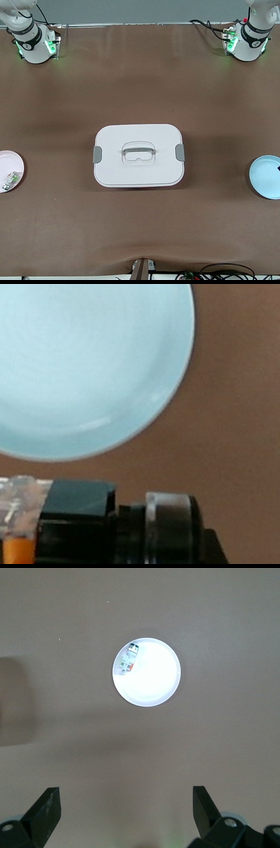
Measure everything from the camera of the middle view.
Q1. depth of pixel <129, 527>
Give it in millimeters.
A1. roughly 138 mm

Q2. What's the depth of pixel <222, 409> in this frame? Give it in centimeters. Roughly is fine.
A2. roughly 37 cm

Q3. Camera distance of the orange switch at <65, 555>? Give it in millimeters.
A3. roughly 129 mm

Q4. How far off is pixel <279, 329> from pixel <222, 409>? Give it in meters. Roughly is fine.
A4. roughly 0.07 m

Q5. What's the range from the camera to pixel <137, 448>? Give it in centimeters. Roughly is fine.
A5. roughly 38 cm

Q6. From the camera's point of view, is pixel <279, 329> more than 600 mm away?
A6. no

